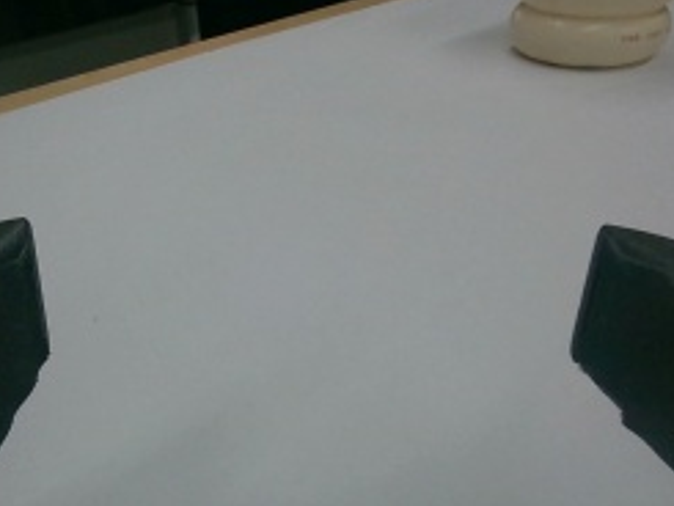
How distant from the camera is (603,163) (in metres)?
0.319

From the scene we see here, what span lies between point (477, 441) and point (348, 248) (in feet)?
0.340

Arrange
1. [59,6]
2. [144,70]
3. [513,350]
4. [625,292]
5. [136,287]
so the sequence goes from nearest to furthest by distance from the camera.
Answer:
[625,292] < [513,350] < [136,287] < [144,70] < [59,6]

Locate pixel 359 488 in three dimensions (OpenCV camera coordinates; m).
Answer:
(0.006, 0.064, 0.161)

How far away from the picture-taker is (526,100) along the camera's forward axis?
1.293 feet

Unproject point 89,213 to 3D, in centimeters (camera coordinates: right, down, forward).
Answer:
(-12.1, -2.0, 28.0)

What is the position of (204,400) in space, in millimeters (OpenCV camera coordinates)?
(-42, 47, 184)

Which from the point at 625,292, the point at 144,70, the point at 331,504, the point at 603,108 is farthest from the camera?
the point at 144,70

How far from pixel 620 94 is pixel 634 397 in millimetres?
360

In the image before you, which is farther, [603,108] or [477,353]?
[603,108]

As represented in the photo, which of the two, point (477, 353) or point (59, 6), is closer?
point (477, 353)

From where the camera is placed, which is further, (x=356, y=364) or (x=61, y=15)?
(x=61, y=15)

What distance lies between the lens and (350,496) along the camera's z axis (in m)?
0.159

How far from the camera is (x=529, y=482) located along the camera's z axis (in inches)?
6.47

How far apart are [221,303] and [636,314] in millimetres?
162

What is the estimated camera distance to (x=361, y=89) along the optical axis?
41.7 cm

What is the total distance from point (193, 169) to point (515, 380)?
200mm

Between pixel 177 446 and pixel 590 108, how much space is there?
0.322 m

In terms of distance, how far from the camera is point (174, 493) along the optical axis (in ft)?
0.514

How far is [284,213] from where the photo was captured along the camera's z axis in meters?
0.279

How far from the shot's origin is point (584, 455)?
172 mm

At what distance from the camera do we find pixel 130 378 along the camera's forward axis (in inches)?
7.54

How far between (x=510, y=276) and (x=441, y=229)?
0.133ft
